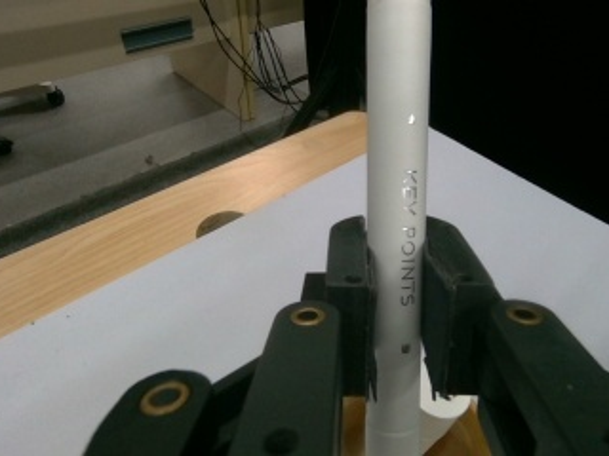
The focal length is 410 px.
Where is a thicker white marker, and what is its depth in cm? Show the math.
Location: (398, 25)
Edges: (369, 227), (426, 228)
Span in the image = √((426 − 369)² + (228 − 227)²) = 57 px
Physical span ≈ 1.2 cm
Distance from the camera = focal length × physical span ÷ span in the image = 410 × 1.2 ÷ 57 = 8.6 cm
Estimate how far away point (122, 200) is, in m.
1.25
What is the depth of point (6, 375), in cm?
23.8
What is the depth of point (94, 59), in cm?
115.9
